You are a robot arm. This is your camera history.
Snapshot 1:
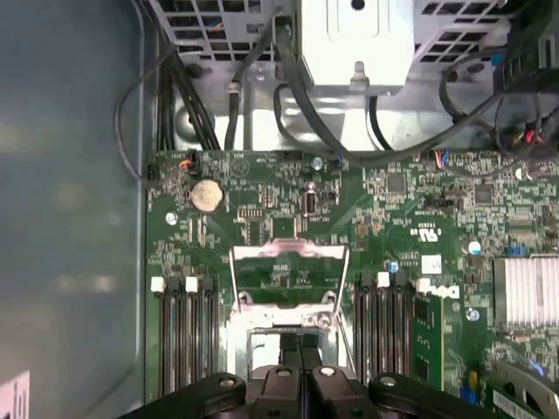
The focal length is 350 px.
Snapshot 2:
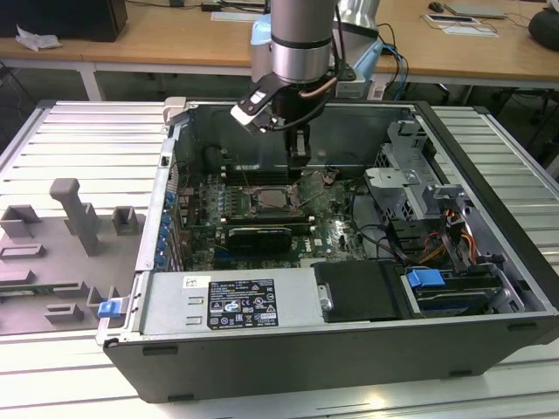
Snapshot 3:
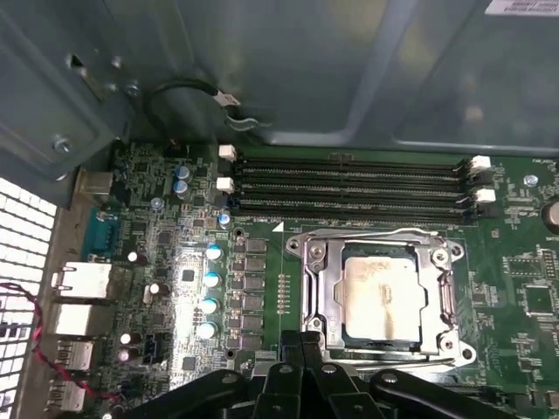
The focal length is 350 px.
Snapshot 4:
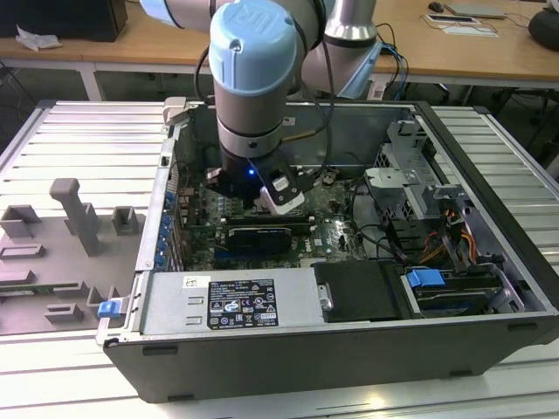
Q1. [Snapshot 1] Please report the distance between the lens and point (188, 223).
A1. Around 22.4 centimeters.

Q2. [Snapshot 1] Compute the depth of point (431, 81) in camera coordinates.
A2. Around 24.4 centimeters.

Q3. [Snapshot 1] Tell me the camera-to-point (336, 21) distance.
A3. Around 14.7 centimeters.

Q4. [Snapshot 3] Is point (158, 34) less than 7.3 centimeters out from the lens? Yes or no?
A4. No.

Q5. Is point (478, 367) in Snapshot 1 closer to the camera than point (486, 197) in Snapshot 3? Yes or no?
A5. No.

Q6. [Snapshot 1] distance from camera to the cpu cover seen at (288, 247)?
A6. Around 22.3 centimeters.

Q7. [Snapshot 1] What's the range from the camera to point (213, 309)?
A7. Around 21.9 centimeters.

